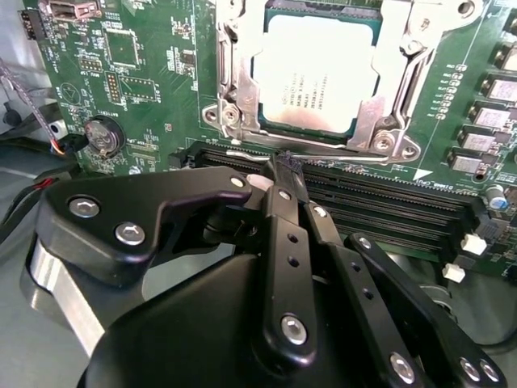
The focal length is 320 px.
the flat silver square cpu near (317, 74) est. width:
1.9 inches
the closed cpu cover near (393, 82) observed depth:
4.8 inches
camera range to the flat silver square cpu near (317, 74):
5.0 inches
